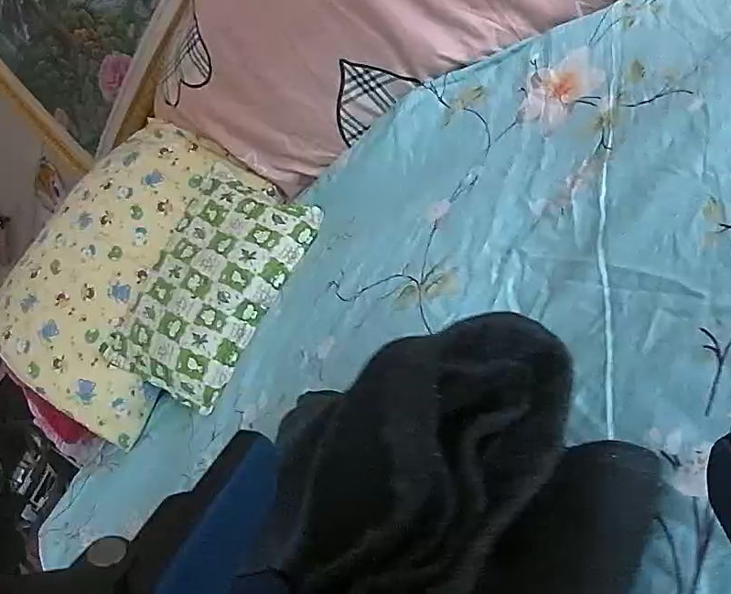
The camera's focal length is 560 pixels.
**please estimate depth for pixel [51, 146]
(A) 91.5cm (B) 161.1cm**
(B) 161.1cm

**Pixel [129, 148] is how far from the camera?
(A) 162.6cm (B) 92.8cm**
(B) 92.8cm

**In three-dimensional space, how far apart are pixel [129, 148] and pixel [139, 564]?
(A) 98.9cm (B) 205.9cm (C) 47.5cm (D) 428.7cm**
(A) 98.9cm

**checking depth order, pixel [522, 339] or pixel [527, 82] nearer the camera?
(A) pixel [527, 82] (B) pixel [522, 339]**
(B) pixel [522, 339]

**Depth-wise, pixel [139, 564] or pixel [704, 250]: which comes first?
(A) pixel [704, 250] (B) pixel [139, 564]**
(B) pixel [139, 564]

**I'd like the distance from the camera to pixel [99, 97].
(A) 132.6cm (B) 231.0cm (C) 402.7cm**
(A) 132.6cm

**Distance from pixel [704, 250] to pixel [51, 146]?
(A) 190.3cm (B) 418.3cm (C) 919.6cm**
(A) 190.3cm

